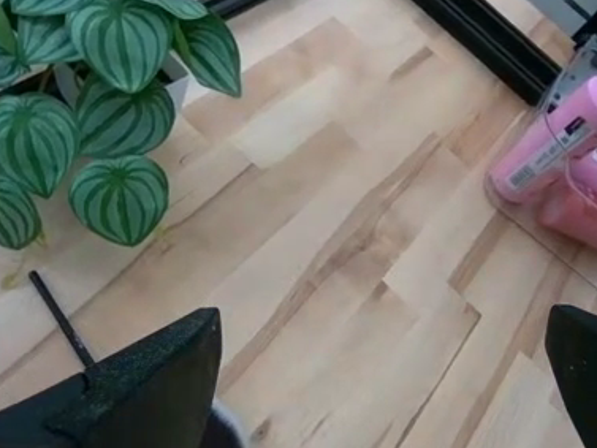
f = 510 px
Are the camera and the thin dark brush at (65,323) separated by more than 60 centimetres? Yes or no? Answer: no
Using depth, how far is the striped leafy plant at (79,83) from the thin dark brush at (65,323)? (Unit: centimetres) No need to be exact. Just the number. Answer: 15
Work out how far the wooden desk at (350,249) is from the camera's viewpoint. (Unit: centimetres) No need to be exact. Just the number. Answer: 42
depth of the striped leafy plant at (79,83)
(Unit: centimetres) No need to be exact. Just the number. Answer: 34
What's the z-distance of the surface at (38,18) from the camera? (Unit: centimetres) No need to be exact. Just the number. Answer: 31
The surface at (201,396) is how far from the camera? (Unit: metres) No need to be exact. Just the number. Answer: 0.10
